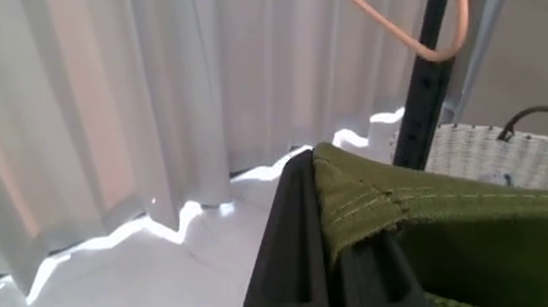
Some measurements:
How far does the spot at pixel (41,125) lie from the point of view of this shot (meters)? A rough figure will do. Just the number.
1.01
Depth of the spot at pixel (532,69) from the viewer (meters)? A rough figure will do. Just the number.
1.35
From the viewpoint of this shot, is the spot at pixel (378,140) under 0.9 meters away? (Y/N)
N
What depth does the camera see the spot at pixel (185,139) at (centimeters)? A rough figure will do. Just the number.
122
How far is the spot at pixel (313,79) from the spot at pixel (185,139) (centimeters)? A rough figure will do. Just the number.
46
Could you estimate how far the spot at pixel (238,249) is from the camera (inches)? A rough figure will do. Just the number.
49
